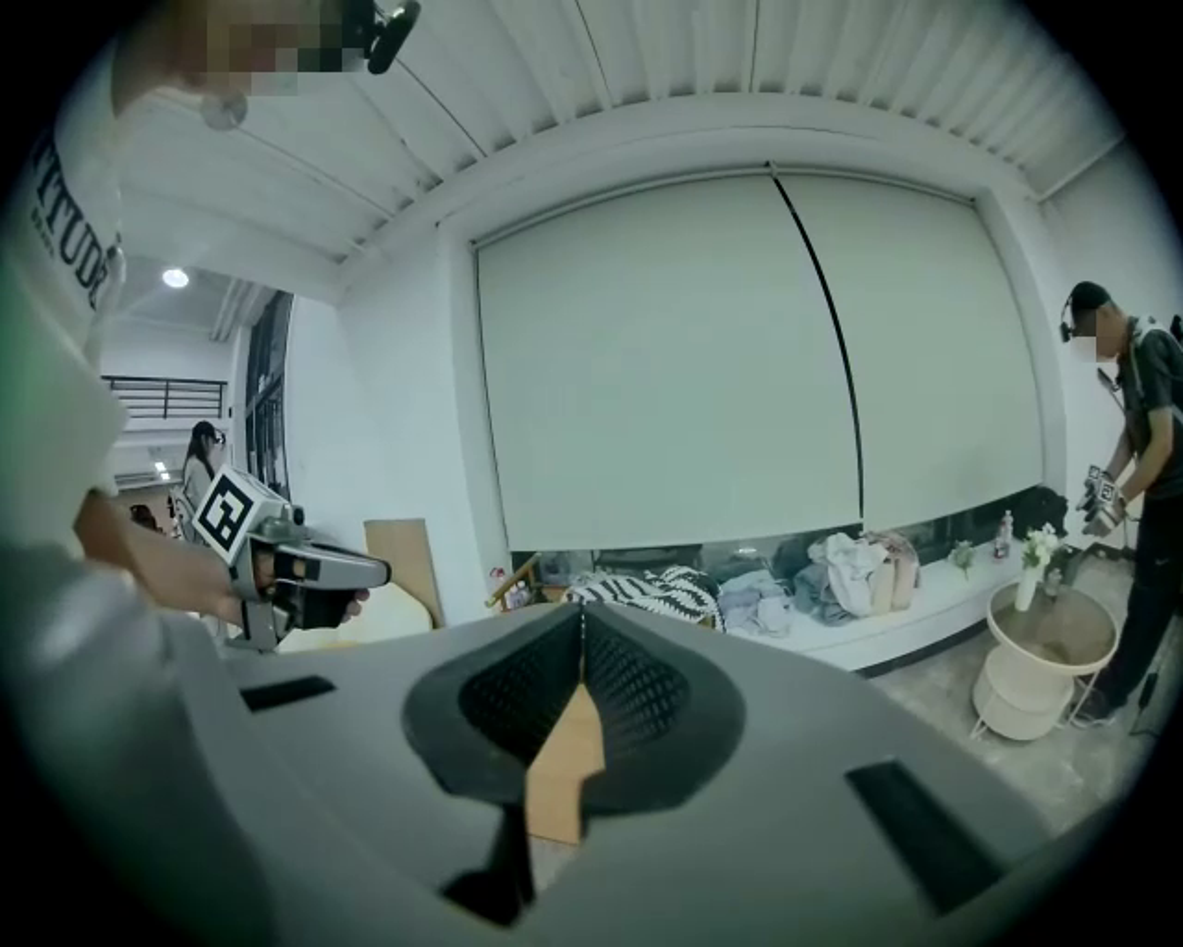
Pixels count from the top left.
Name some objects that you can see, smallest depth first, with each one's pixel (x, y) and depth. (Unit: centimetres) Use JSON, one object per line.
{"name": "black white striped cloth", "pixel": [684, 592], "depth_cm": 77.7}
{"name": "grey folded clothing", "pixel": [814, 594], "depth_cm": 98.7}
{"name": "grey folded clothing", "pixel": [755, 602], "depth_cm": 105.4}
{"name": "white roller blind", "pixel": [664, 365], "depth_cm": 115.6}
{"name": "cream chair", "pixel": [390, 613], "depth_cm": 129.0}
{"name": "tan wooden board", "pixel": [403, 544], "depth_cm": 142.6}

